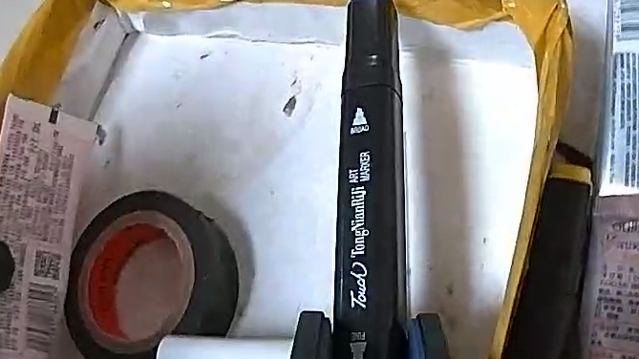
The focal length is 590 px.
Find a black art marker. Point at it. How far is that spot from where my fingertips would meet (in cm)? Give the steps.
Where the fingertips would meet: pixel (372, 356), depth: about 12.9 cm
Black art marker: pixel (371, 180), depth: about 13.4 cm
Forward = object depth - fingertip depth = 13.4 - 12.9 = 0.5 cm
Right of the fingertips: about 0.0 cm
Down from the fingertips: about -3.9 cm
Distance = sqrt(forward^2 + right^2 + down^2) = sqrt(0.5^2 + 0.0^2 + (-3.9)^2) = 3.9 cm
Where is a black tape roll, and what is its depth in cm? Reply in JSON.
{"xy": [154, 276], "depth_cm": 18.6}
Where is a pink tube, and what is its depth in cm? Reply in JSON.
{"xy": [34, 209], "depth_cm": 17.9}
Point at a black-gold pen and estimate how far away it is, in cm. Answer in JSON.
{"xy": [550, 295], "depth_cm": 14.3}
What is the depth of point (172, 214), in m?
0.178
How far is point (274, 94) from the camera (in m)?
0.202
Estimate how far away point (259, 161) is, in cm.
19.4
